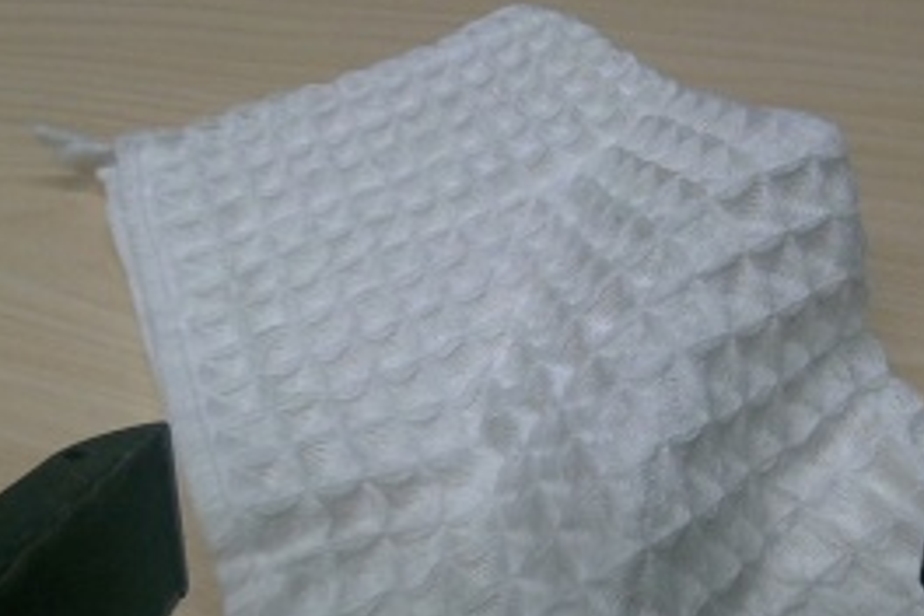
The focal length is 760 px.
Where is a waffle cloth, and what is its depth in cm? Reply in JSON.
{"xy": [558, 442], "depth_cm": 12.9}
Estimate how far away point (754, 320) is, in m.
0.13
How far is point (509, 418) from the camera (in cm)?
14.5
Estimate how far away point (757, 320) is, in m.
0.13
